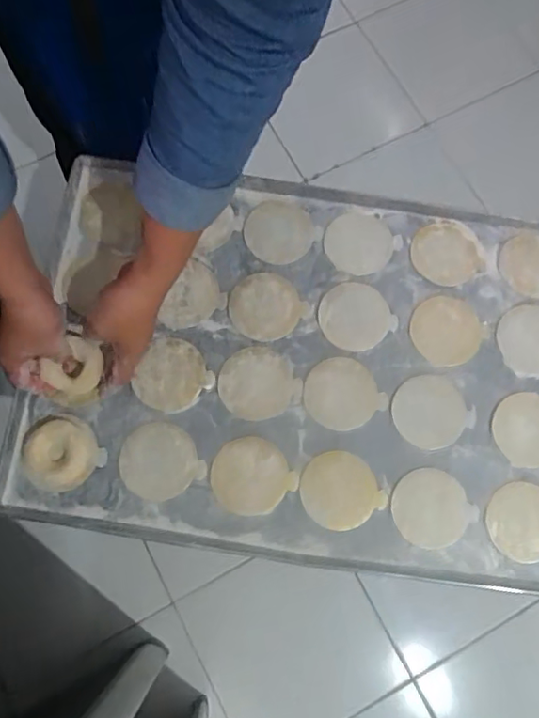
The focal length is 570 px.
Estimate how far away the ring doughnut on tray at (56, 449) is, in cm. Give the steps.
Edge pixels: (21, 453), (100, 453)
Physical size ≈ 8.0 cm
Size in pixels = 100 - 21 = 79 px
Depth = focal length × physical size / size in pixels = 570 × 8.0 / 79 = 57.7 cm
